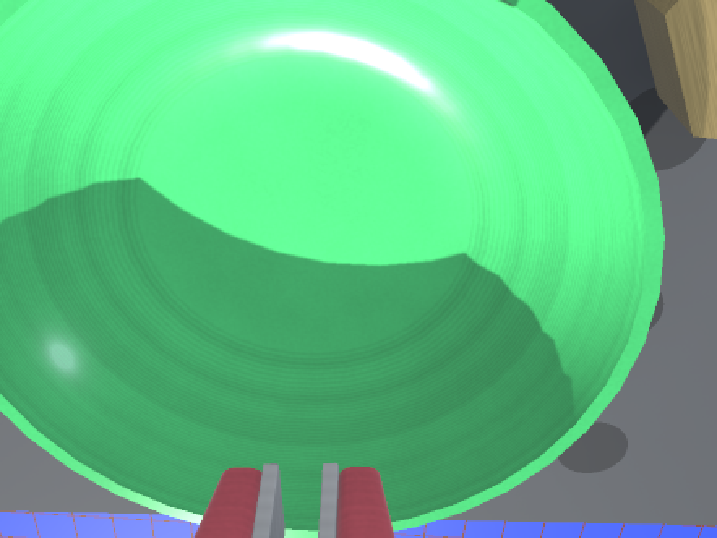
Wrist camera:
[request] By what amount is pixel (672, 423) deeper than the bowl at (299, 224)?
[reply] 32 mm.
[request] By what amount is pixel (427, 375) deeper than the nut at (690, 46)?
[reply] 52 mm.
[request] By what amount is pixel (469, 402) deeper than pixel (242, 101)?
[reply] 22 mm.
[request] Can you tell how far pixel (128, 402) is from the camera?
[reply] 170 mm.
